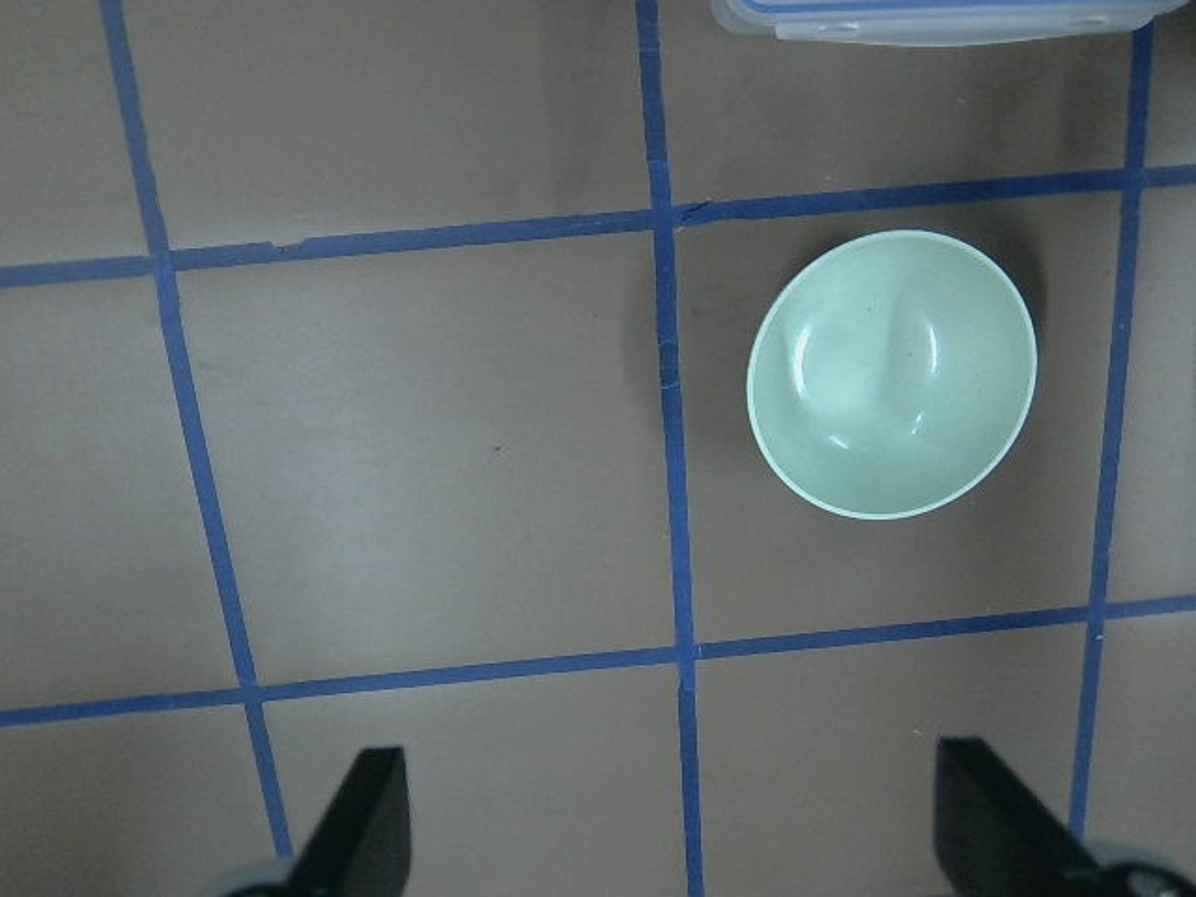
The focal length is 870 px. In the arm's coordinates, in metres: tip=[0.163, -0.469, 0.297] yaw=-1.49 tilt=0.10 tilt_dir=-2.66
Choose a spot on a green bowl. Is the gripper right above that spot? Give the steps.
Green bowl: pixel (892, 374)
Spot straight below the gripper: (601, 440)
Gap right in the picture: about 0.151 m
Gap up in the picture: about 0.032 m
Picture right, in the arm's axes = (cos(yaw), sin(yaw)) = (cos(-1.49), sin(-1.49)) = (0.081, -0.997)
Picture up, in the arm's axes = (-sin(yaw), cos(yaw)) = (0.997, 0.081)
Move = gap right * picture right + gap up * picture up = 0.151 * (0.081, -0.997) + 0.032 * (0.997, 0.081) = (0.044, -0.148) m
Goal = tip + move = (0.163, -0.469) + (0.044, -0.148) = (0.207, -0.617) m
Distance to move = sqrt(0.044^2 + (-0.148)^2) = 0.154 m
Lined up (within 0.02 m)? 0.154 >= 0.02, so no
